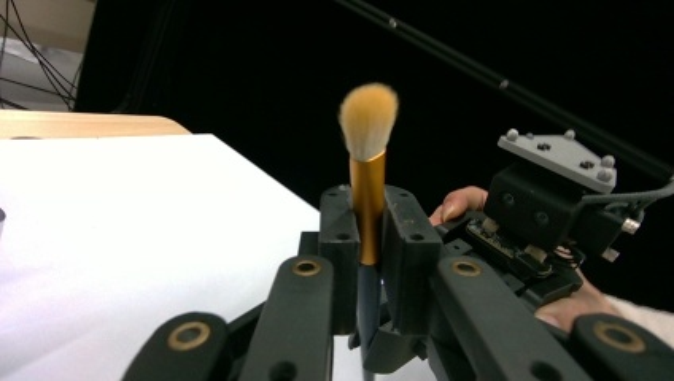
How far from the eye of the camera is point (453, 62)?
0.952m

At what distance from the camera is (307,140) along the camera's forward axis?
1.110 metres

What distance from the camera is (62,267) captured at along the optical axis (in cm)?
24.5

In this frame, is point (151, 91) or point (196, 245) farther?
point (151, 91)

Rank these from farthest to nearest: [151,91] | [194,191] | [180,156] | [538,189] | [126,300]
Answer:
[151,91] → [180,156] → [194,191] → [126,300] → [538,189]

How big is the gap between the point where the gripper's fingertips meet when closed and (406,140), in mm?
949

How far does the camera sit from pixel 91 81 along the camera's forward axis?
1253mm

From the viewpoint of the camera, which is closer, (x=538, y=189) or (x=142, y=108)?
(x=538, y=189)

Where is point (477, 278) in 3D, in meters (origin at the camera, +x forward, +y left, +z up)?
(0.066, -0.027, -0.017)

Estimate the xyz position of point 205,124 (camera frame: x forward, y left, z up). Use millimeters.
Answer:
(1244, 474, 240)

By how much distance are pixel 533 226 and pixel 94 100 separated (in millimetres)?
1554

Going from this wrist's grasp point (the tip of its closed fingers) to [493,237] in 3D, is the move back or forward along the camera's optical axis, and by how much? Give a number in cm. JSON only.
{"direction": "forward", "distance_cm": 8.1}

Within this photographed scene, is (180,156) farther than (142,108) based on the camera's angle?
No

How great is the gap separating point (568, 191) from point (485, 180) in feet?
2.819

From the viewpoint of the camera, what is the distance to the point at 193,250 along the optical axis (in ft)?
1.072

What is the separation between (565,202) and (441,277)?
0.136 metres

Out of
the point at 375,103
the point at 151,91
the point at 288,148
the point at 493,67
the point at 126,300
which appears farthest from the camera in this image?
the point at 151,91

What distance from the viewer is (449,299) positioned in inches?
2.52

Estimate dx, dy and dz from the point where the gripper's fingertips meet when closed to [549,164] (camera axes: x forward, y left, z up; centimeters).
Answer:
(5.5, -9.5, 2.1)

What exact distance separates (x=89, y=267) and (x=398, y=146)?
0.888 m

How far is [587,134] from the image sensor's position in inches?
35.48

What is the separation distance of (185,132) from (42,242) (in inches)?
14.14

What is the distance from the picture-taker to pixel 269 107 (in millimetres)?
1139

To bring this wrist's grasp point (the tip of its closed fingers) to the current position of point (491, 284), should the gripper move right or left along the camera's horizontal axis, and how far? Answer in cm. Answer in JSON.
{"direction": "right", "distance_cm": 1.9}

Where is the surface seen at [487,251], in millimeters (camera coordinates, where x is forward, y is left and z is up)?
(189, -83, -33)

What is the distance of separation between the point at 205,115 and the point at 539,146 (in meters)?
1.232

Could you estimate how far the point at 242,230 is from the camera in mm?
391
